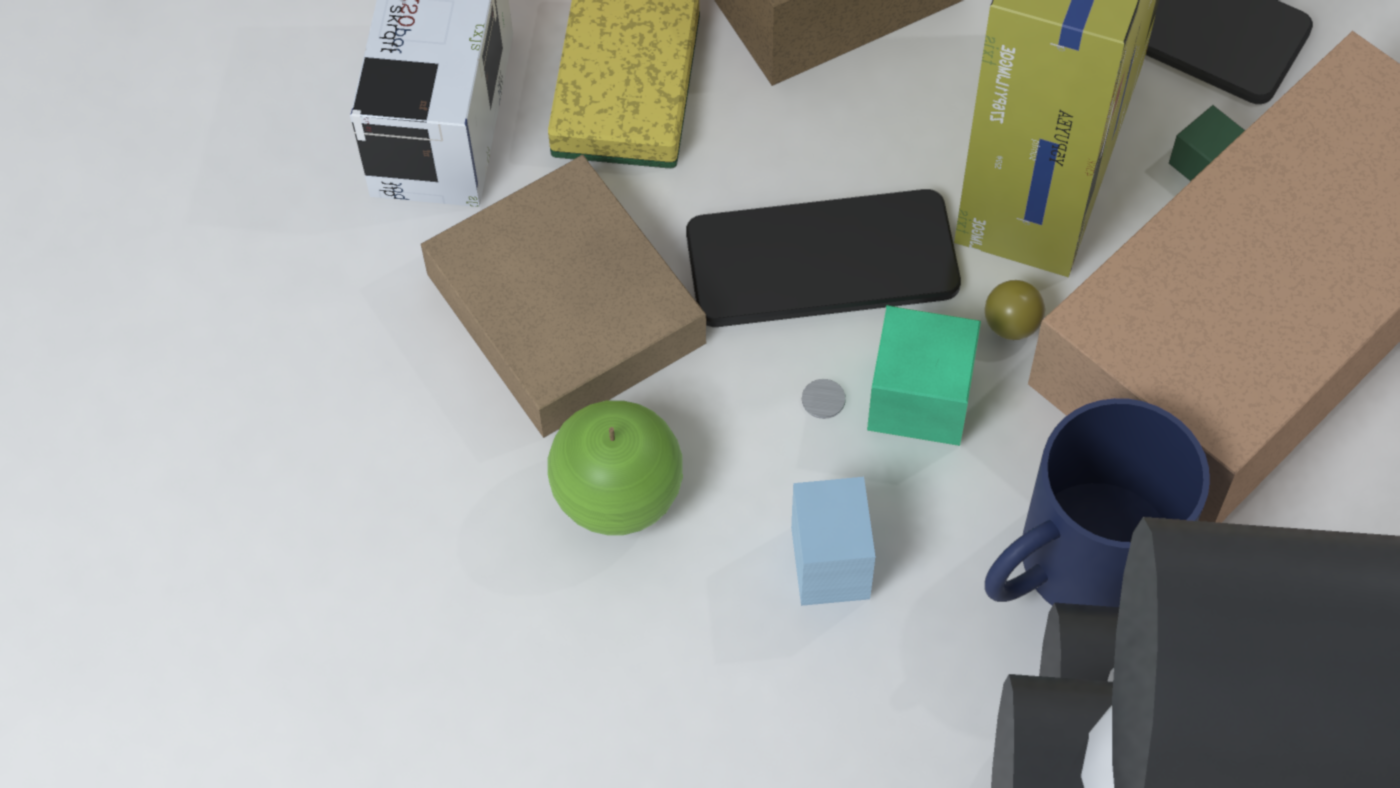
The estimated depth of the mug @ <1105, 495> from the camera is 4 ft.
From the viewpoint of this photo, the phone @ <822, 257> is 4 ft away.
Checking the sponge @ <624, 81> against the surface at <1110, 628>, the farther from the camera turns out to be the sponge @ <624, 81>.
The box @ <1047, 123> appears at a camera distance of 4 ft.
